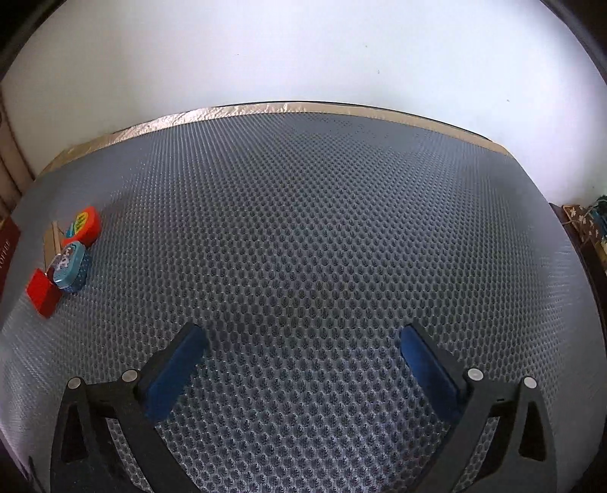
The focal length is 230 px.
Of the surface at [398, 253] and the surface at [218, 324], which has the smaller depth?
surface at [218, 324]
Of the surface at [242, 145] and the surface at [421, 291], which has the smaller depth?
surface at [421, 291]
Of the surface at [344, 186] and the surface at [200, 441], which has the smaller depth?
surface at [200, 441]
